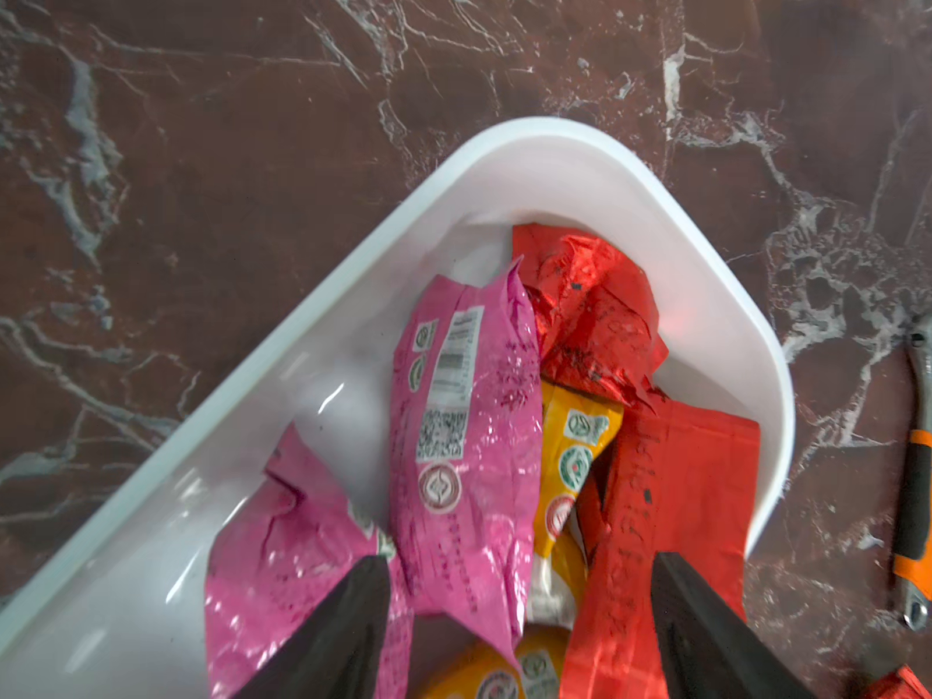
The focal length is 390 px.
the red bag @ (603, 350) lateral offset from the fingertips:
right 3 cm
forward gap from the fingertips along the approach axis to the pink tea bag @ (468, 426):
4 cm
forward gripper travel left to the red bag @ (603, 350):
7 cm
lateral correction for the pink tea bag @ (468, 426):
left
